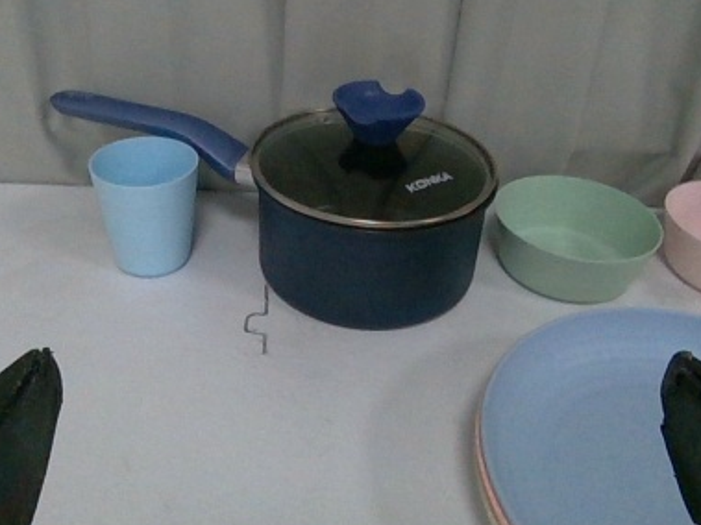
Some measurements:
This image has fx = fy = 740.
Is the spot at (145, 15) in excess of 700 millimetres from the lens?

no

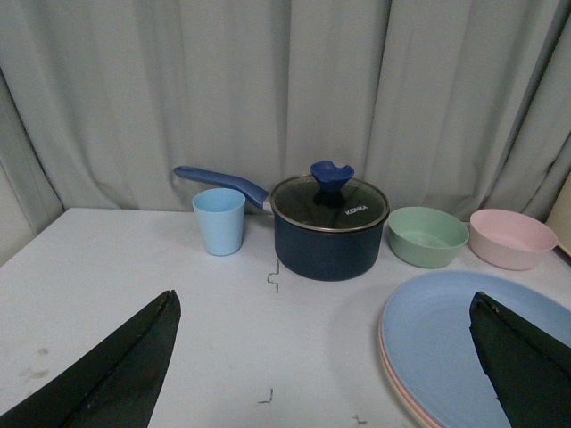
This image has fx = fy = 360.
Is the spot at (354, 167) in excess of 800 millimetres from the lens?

no

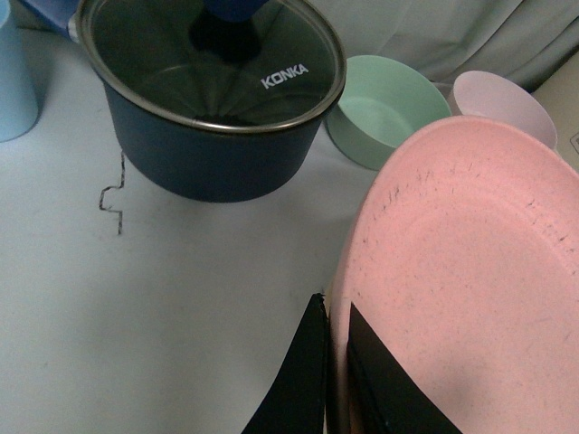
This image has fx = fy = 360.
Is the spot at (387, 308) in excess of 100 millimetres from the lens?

yes

